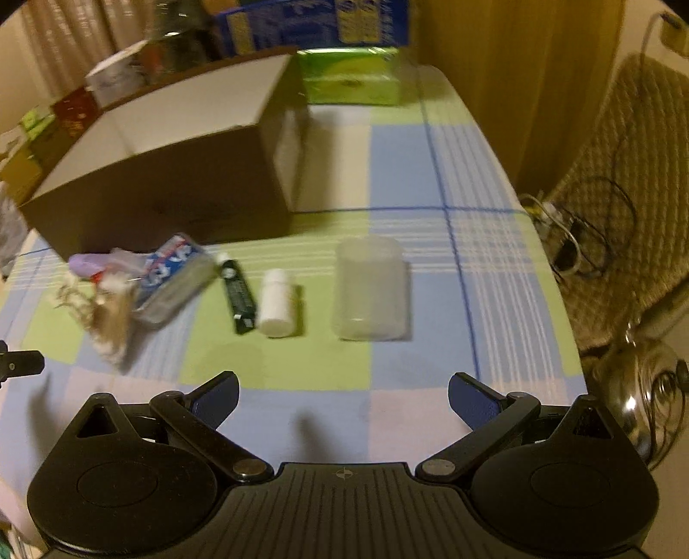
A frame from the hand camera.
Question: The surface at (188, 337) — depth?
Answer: Around 24.5 centimetres.

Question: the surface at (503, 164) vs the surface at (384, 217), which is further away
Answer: The surface at (503, 164) is deeper.

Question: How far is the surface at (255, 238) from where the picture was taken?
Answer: Approximately 29.5 centimetres.

